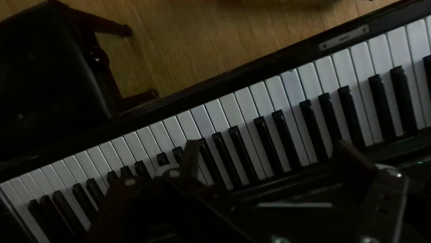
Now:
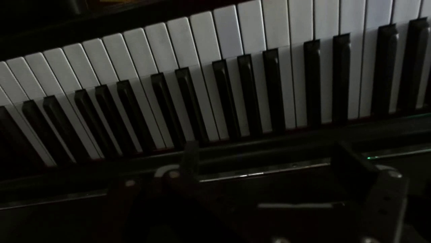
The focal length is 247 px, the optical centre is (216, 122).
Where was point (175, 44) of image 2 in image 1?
[170, 133]
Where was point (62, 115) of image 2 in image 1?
[98, 191]
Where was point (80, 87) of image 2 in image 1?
[111, 169]
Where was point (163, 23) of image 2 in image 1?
[161, 121]
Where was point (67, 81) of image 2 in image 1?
[102, 167]
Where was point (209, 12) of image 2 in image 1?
[188, 111]
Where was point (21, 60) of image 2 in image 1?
[73, 157]
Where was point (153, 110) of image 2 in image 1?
hidden
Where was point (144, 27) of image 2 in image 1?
[149, 126]
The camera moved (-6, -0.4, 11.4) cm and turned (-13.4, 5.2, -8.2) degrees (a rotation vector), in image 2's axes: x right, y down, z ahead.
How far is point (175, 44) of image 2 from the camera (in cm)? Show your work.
Same point in image 1: (170, 133)
Lens distortion: small
Corrected for the turn = (170, 133) rotated by (13.4, -5.2, 8.2) degrees = (148, 66)
Parallax in x = 148 - 175 = -27 px
Pixels from centre = 148 - 216 = -68 px
Depth = (focal length * move right - pixels from centre * move ahead) / parallax = (247 * (-6) - (-68) * 11.4) / (-27) = (-1482 - (-775.2)) / (-27) = -706.8 / (-27) = 26.2 cm
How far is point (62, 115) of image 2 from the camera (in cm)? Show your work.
Same point in image 1: (98, 191)
Lens distortion: small
Corrected for the turn = (98, 191) rotated by (13.4, -5.2, 8.2) degrees = (68, 114)
Parallax in x = 68 - 62 = 6 px, too small to triangulate
Depth by eye ≈ 29.8 cm
